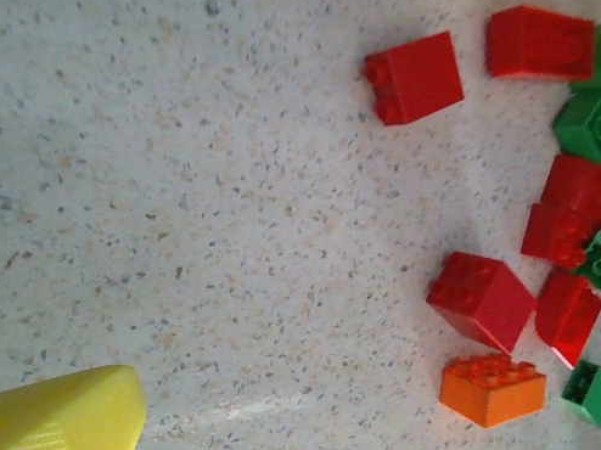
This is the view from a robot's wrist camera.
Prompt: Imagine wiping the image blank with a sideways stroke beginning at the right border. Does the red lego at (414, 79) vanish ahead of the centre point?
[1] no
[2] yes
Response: 2

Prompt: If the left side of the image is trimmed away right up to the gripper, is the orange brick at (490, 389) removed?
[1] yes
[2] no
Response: 2

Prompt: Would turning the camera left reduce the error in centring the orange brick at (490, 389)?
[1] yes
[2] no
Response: 2

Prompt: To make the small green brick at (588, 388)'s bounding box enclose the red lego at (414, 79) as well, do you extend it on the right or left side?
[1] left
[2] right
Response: 1

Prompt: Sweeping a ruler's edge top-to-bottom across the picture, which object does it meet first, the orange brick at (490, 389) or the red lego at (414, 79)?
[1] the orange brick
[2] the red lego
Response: 2

